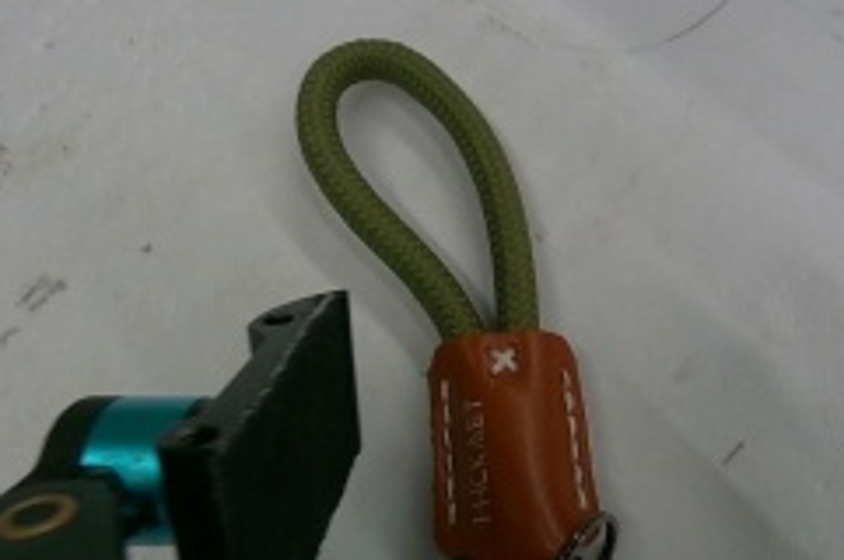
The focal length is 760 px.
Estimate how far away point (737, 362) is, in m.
0.12
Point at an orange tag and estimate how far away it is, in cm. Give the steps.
Location: (513, 453)
Edge pixels: (436, 472), (590, 465)
Apparent size = √((590 − 436)² + (472 − 465)²) = 154 px
Physical size ≈ 2.3 cm
Distance = focal length × physical size / apparent size = 760 × 2.3 / 154 = 11.4 cm
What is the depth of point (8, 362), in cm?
13.8
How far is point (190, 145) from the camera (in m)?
0.15
